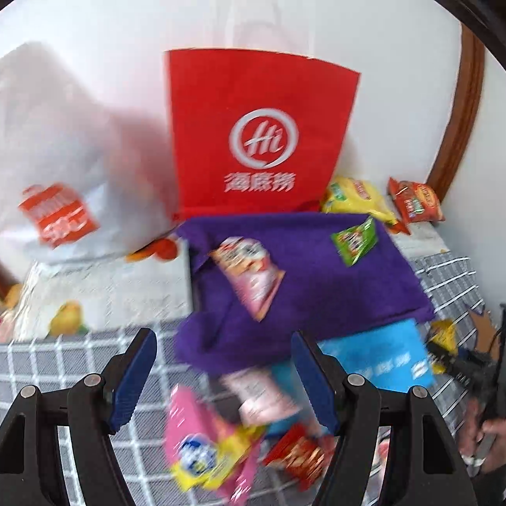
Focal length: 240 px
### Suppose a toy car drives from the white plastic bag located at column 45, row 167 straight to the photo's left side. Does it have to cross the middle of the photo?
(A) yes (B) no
(B)

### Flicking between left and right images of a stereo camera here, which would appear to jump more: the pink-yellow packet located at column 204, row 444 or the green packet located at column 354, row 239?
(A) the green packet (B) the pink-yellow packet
(B)

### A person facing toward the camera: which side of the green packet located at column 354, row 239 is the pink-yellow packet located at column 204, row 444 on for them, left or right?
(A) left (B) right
(B)

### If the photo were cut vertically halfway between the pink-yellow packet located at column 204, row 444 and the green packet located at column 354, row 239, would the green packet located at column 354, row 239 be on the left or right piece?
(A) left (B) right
(B)

